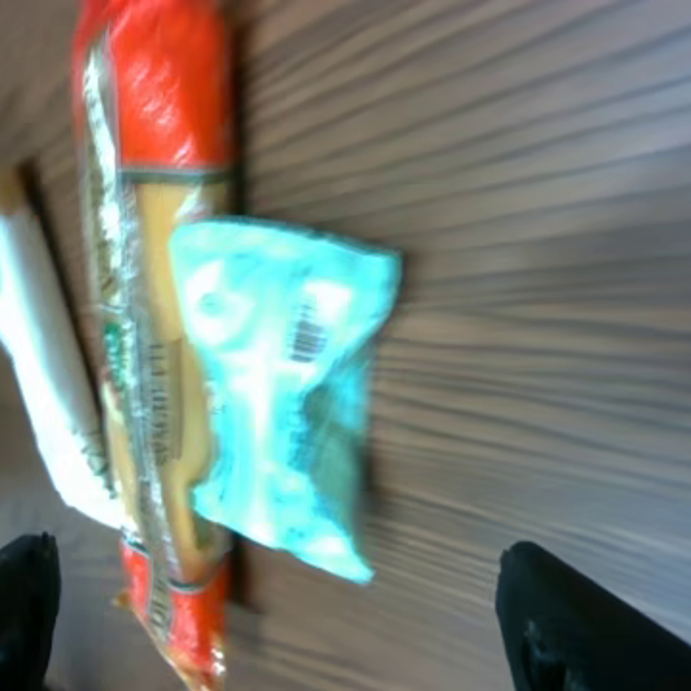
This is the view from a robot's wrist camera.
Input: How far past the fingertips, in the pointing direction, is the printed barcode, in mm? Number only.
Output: 114
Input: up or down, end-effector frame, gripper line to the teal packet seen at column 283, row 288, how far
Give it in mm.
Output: up: 2
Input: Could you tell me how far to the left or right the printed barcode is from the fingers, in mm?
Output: right: 9
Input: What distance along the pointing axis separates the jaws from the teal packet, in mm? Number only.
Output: 123
